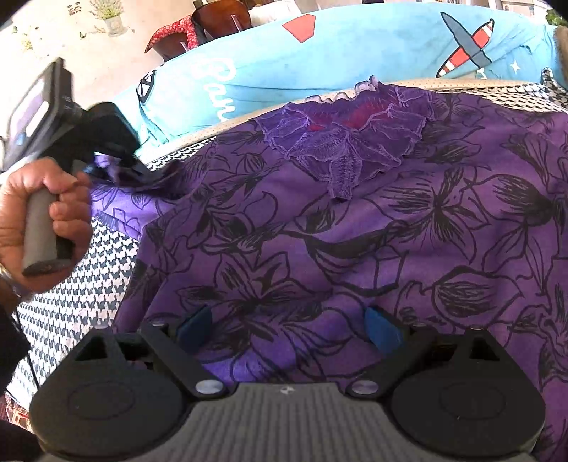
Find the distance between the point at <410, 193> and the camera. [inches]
6.9 inches
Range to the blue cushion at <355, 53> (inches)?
13.7 inches
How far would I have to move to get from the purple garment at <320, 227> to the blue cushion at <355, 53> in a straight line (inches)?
14.3 inches
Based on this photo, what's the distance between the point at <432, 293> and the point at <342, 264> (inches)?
2.5 inches
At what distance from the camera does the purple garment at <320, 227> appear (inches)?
7.2 inches
